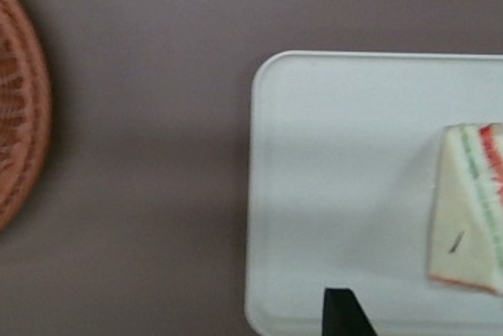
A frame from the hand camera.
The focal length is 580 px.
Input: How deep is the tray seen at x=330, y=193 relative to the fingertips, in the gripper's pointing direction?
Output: 34.0 cm.
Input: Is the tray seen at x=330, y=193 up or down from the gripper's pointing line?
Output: Down.
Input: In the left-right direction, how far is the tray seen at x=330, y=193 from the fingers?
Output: Right: 13.0 cm.
